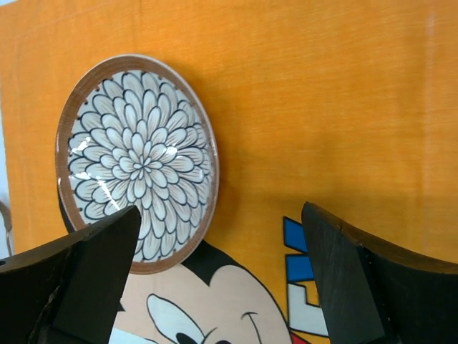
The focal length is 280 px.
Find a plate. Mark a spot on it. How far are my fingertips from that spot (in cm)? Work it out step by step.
Where the fingertips would meet: at (220, 210), depth ≈ 14.9 cm
Plate: at (136, 143), depth ≈ 29.1 cm
Ahead = object depth - fingertip depth = 29.1 - 14.9 = 14.2 cm
Right of the fingertips ≈ -9.2 cm
Down from the fingertips ≈ -5.1 cm
Total distance = √(ahead² + right² + down²) = √(14.2² + (-9.2)² + (-5.1)²) = 17.7 cm
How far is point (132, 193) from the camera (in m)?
0.300
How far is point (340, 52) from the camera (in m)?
0.204
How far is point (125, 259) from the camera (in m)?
0.129
